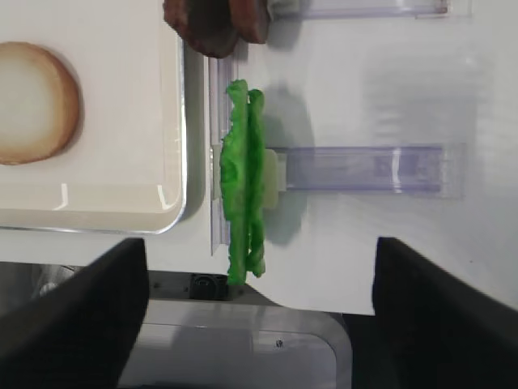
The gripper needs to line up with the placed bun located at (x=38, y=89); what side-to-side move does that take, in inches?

Left 6.6 in.

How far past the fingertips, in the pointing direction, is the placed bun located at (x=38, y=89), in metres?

0.204 m.

